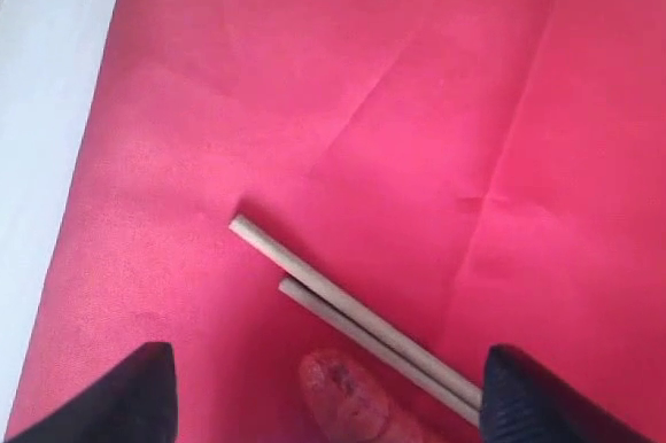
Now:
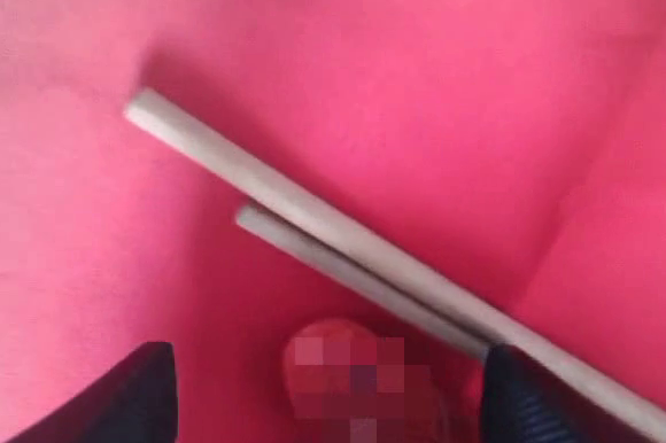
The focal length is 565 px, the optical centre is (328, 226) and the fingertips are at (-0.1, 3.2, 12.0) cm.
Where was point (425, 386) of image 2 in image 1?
[382, 387]
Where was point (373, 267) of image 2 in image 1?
[354, 318]
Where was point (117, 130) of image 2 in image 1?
[223, 235]
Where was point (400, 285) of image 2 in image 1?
[368, 329]
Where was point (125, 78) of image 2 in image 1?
[230, 209]
